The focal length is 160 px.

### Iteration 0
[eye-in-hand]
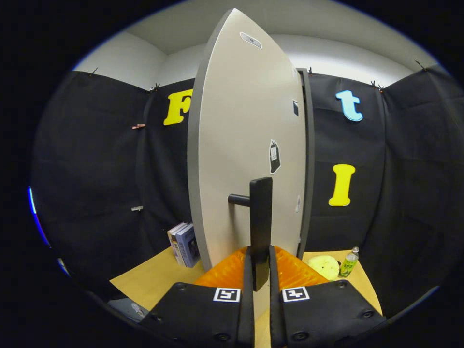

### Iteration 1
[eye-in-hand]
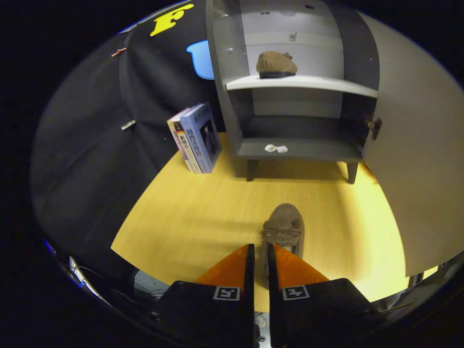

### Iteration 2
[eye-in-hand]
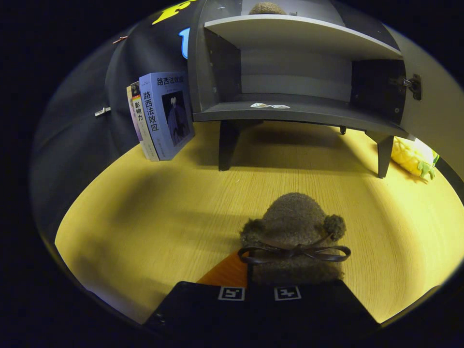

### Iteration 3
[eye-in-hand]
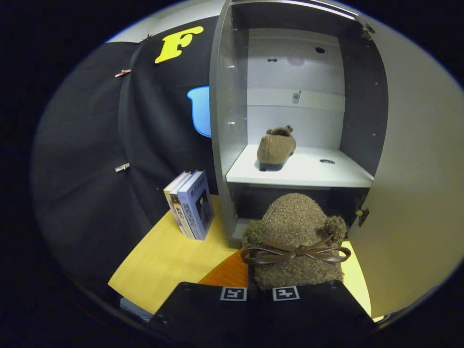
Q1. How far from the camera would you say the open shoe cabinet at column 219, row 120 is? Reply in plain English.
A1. 0.279 m or so.

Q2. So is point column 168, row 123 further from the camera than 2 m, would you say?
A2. no

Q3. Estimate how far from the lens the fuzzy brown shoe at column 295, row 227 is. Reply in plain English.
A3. Its depth is about 0.117 m.

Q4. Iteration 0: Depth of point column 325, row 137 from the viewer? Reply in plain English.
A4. The camera is 0.734 m from point column 325, row 137.

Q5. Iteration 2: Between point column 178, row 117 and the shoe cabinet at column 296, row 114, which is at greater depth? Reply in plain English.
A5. Point column 178, row 117 is the farther one.

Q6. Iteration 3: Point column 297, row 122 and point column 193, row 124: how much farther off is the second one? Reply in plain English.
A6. Around 0.199 m, I think.

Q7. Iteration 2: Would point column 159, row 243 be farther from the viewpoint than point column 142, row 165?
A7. no

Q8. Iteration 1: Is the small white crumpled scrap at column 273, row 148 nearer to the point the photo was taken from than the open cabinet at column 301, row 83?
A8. no

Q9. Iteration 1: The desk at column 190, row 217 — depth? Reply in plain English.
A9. The depth is 0.418 m.

